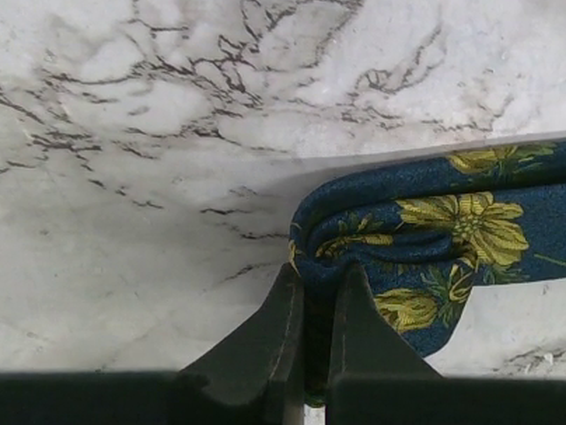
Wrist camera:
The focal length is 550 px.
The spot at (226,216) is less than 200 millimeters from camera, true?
yes

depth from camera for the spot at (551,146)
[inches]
6.2 inches

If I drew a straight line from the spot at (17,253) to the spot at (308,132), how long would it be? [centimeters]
8.1 centimeters

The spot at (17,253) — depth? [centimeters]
14.9 centimeters

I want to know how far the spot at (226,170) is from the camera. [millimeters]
149 millimeters

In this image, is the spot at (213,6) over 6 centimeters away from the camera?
yes

